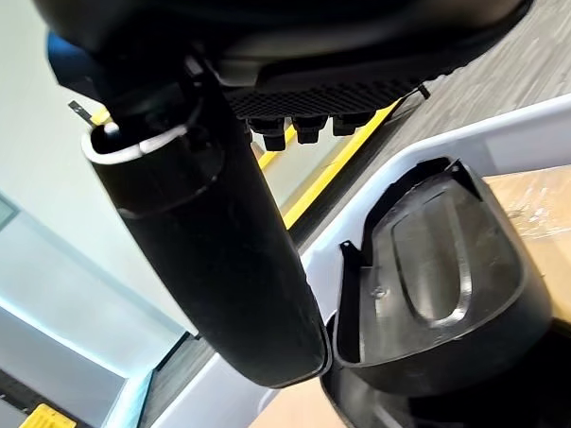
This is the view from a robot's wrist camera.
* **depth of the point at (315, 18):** 4.4 centimeters
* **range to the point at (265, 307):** 6.7 centimeters
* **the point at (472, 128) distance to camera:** 30.1 centimeters
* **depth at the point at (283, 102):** 6.4 centimeters
